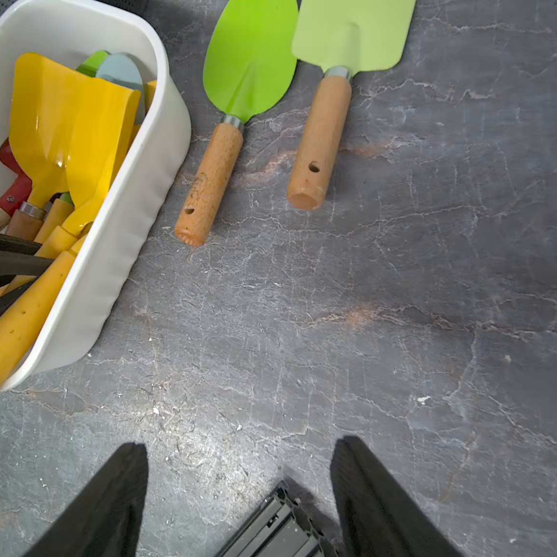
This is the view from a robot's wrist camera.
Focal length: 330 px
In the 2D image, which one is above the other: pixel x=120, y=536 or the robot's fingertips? the robot's fingertips
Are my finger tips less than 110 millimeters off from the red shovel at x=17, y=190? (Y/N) N
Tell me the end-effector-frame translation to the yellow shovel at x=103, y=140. 100 millimeters to the left, 68 millimeters up, 189 millimeters forward
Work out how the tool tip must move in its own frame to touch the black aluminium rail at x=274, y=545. 19 millimeters to the right, 121 millimeters down, 41 millimeters forward
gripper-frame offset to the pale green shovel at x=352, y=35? 74 millimeters to the right, 128 millimeters up, 204 millimeters forward
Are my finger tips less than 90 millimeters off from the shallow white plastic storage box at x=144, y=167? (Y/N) N
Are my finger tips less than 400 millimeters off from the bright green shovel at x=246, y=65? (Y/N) Y
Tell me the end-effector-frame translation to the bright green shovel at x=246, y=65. 3 millimeters to the right, 114 millimeters up, 220 millimeters forward
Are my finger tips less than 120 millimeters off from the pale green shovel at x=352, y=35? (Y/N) N
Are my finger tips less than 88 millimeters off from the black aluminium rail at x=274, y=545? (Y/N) N
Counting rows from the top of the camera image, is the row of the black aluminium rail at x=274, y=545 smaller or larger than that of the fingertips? larger
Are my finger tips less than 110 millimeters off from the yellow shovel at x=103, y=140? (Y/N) N
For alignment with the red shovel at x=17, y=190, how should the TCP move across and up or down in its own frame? 186 millimeters to the left, 30 millimeters up
